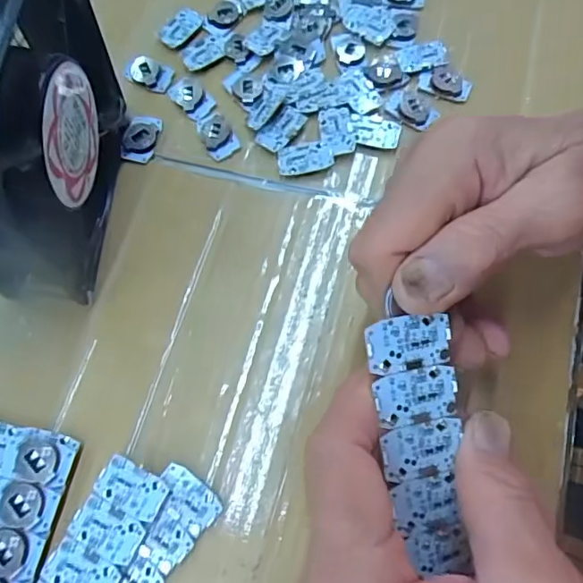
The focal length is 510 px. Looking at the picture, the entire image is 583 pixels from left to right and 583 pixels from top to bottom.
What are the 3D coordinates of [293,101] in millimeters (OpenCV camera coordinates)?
(1, -108, 288)

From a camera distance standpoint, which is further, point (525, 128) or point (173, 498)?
point (173, 498)

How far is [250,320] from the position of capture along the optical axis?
252 mm

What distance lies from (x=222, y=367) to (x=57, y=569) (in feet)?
0.344

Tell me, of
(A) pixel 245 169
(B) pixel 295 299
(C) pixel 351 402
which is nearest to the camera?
(C) pixel 351 402

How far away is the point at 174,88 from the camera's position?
0.298m

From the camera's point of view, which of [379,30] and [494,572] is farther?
[379,30]

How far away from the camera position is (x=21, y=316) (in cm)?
25.7

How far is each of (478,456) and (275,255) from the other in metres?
0.142

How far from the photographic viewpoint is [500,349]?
0.203m

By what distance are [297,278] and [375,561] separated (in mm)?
153

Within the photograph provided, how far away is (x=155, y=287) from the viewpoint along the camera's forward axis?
25.6 cm

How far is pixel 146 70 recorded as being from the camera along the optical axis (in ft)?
0.981

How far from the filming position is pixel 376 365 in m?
0.165

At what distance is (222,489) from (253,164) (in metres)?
0.169

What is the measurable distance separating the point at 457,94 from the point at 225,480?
0.240m

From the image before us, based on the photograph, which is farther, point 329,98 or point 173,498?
point 329,98

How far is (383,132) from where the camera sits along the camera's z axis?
0.916ft

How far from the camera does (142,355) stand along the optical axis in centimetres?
24.3

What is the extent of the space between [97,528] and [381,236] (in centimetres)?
16.5

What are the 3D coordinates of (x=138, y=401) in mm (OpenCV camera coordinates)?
(-72, 51, 236)

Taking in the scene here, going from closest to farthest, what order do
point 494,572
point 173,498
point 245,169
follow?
1. point 494,572
2. point 173,498
3. point 245,169

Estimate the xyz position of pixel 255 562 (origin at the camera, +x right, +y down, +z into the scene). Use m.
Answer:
(-0.015, 0.115, 0.214)
